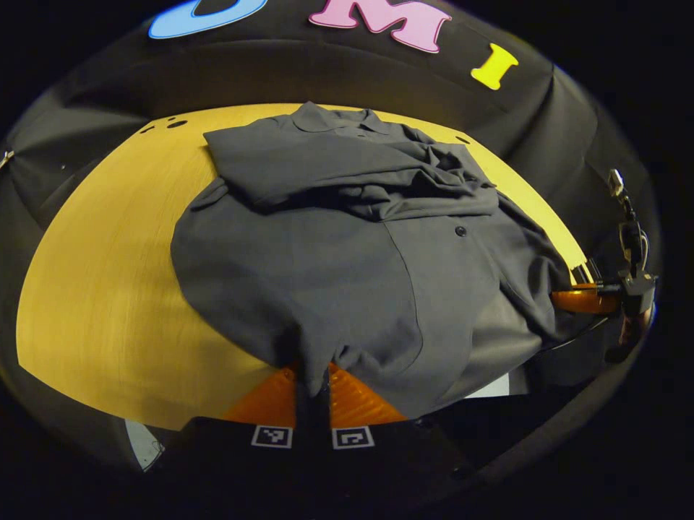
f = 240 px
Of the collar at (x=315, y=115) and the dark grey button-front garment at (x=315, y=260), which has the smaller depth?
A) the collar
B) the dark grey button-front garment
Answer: B) the dark grey button-front garment
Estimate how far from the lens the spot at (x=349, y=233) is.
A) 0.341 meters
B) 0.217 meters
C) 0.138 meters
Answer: B) 0.217 meters
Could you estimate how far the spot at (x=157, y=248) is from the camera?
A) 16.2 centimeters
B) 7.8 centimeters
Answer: A) 16.2 centimeters
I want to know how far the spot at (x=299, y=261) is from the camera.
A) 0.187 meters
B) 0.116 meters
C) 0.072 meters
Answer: A) 0.187 meters
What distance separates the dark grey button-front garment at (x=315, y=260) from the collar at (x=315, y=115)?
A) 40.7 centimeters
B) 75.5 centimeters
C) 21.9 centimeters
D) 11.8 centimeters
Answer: A) 40.7 centimeters
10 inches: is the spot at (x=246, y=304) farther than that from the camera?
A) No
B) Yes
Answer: A) No
